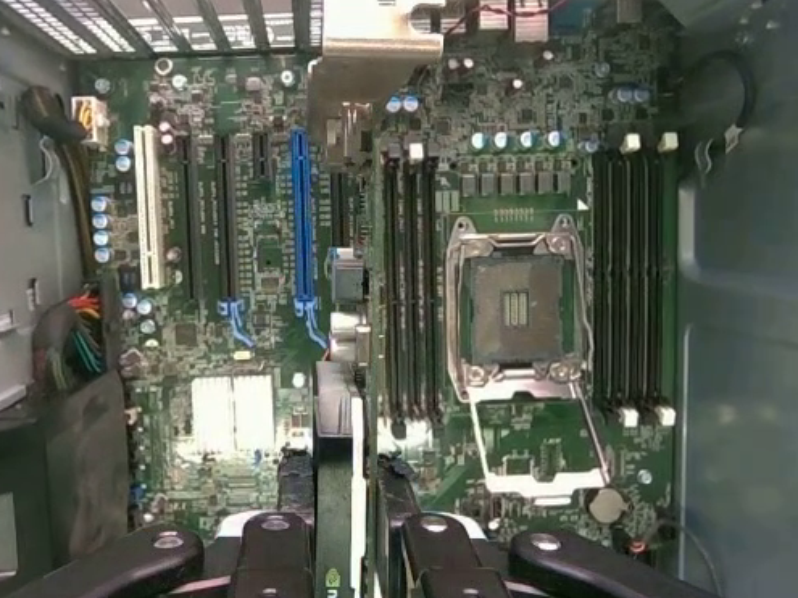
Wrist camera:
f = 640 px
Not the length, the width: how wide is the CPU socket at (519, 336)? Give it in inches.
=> Approx. 3.0 inches
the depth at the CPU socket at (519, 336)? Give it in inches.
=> Approx. 13.8 inches
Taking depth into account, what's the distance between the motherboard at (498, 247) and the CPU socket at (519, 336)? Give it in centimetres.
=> Approx. 5.1 centimetres
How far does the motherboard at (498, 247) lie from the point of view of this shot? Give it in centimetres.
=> Approx. 34.8 centimetres
